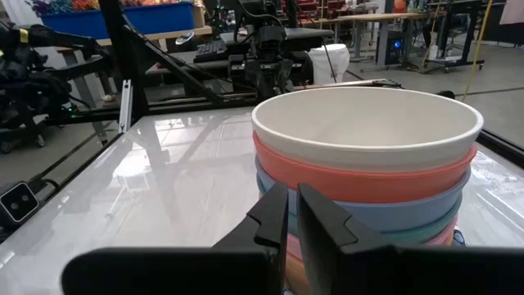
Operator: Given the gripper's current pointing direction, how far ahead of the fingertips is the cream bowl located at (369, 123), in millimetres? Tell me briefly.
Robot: About 151 mm along the axis.
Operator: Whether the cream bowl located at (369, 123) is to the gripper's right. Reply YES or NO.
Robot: YES
